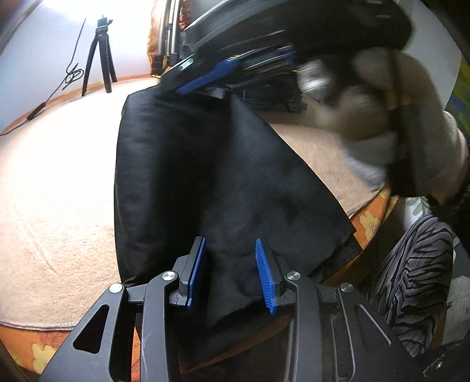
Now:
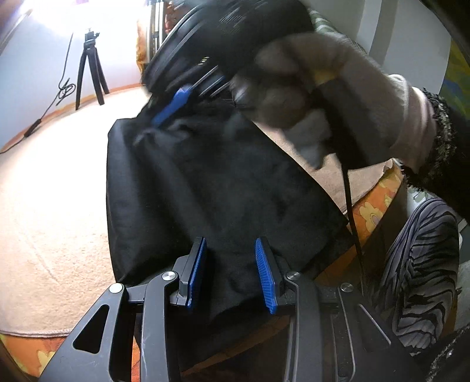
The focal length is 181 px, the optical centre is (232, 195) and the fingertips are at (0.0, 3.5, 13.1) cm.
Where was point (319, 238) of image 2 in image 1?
[327, 245]
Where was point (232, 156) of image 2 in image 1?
[247, 155]
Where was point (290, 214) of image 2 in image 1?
[300, 219]
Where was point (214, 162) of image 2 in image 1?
[228, 160]
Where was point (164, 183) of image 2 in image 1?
[175, 180]
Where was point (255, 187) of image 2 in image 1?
[267, 188]
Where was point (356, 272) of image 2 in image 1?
[351, 277]
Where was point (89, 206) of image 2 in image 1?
[92, 195]
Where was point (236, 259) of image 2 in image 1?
[243, 261]
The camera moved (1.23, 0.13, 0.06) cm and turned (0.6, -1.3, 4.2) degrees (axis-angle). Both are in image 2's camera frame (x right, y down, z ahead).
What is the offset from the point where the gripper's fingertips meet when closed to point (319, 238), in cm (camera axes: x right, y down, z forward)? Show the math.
Same point in image 1: (327, 245)
Lens distortion: too large to triangulate
Depth ~ 13.6 cm
Right of the camera ~ 7.3 cm
Down from the camera ~ 3.6 cm
From the fingertips = (right, down, depth) - fingertips = (7.3, 3.6, 13.6) - (0.0, 3.5, 13.1) = (7.3, 0.1, 0.5) cm
Between the fingers? no
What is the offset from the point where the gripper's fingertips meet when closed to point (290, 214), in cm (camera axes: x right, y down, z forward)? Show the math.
Same point in image 1: (300, 219)
Lens distortion: too large to triangulate
Depth ~ 15.1 cm
Right of the camera ~ 5.1 cm
Down from the camera ~ 1.7 cm
From the fingertips = (right, down, depth) - fingertips = (5.1, 1.7, 15.1) - (0.0, 3.5, 13.1) = (5.1, -1.8, 2.0) cm
Between the fingers? no
